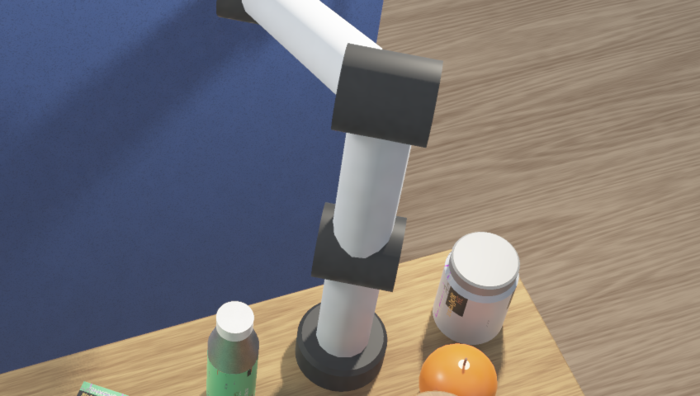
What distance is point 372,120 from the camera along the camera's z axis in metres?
0.885

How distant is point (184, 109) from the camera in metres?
1.476

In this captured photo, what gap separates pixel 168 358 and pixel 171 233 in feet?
1.627

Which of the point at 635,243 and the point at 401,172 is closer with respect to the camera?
the point at 401,172

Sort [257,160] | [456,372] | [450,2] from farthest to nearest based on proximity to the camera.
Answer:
1. [450,2]
2. [257,160]
3. [456,372]

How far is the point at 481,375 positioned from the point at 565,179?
1.053 m

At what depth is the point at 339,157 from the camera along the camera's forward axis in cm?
166.5

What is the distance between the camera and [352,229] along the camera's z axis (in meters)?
1.003

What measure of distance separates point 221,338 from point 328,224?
0.129 metres

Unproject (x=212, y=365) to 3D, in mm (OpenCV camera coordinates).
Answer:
(-114, 139, 1083)

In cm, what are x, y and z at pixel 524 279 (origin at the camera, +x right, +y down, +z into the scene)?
(26.8, 12.5, 200.6)

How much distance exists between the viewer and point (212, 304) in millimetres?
1826

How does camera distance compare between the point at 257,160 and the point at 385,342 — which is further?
the point at 257,160

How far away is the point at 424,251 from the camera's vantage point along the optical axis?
2.019m

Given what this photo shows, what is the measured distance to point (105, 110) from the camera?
1.428m

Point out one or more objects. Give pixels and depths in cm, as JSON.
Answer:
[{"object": "bottle", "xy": [233, 352], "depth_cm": 106.1}]

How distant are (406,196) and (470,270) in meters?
0.935

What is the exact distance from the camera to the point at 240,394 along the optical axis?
3.645 ft
